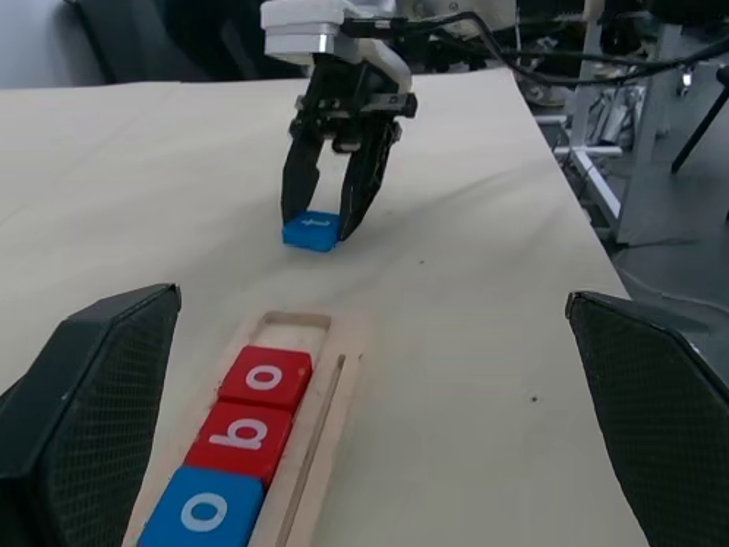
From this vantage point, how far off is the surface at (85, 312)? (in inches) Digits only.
3.0
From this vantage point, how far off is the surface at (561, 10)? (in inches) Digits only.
12.8
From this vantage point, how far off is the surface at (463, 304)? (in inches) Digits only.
12.0
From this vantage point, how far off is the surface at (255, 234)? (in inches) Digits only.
14.8
